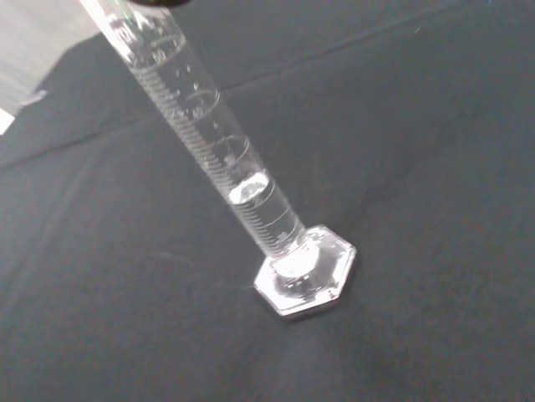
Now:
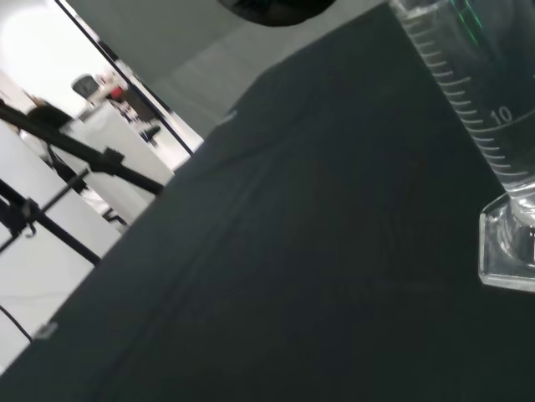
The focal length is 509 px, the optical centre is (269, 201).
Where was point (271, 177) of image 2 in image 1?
[98, 175]
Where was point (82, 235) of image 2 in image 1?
out of view
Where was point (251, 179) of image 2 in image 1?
[76, 176]
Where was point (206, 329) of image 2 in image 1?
[46, 337]
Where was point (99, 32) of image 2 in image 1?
out of view
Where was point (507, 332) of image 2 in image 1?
[310, 319]
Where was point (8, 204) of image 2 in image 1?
out of view
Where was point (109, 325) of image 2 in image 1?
out of view
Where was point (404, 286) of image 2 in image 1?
[233, 286]
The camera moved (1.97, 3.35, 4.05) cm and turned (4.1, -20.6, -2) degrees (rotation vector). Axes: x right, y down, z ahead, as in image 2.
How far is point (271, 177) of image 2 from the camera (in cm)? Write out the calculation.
Same point in image 1: (98, 175)
Lens distortion: small
With the camera's turn undone = (98, 175) rotated by (-4.1, 20.6, 2) degrees = (287, 210)
Shift in y = 210 - 177 = 33 px
Pixels from centre = 210 - 201 = 9 px
Depth = (focal length * move down - pixels from centre * move ahead) / shift = (509 * 3.35 - 9 * 4.05) / 33 = (1705.15 - 36.45) / 33 = 1668.7 / 33 = 50.6 cm
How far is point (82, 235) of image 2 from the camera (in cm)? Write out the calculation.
Same point in image 1: out of view, so can't triangulate
Estimated depth ~ 249.7 cm
